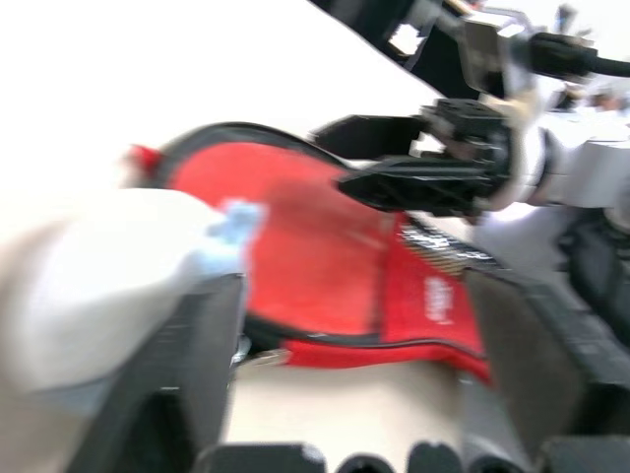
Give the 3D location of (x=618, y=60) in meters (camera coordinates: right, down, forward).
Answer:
(0.137, -0.081, 0.172)

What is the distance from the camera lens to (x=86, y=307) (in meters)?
0.109

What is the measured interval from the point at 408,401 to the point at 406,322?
45 mm

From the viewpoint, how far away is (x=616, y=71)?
0.564 ft

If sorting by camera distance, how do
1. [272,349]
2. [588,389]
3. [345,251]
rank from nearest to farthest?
[588,389], [272,349], [345,251]

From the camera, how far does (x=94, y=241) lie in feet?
0.403

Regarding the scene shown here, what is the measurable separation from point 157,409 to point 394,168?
15.2 cm

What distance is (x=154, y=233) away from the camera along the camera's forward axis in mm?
127

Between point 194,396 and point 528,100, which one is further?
point 528,100

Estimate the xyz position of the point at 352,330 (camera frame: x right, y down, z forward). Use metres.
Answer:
(0.019, 0.046, 0.195)

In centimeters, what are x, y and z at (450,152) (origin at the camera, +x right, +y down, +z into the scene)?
(7.6, -4.9, 21.7)

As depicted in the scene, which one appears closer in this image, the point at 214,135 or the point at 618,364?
the point at 618,364

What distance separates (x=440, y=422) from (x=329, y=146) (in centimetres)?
17.8

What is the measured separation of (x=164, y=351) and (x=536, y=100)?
214 millimetres

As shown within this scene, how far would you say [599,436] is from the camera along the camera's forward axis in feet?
0.213

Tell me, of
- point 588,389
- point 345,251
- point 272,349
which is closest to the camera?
point 588,389

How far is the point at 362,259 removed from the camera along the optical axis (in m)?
0.234

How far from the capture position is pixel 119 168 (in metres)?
0.206

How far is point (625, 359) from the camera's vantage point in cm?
6.4

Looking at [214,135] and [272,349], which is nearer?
[272,349]

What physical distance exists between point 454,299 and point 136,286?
0.630 ft

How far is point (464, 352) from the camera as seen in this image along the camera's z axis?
22.0cm

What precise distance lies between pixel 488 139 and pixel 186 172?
15.9cm
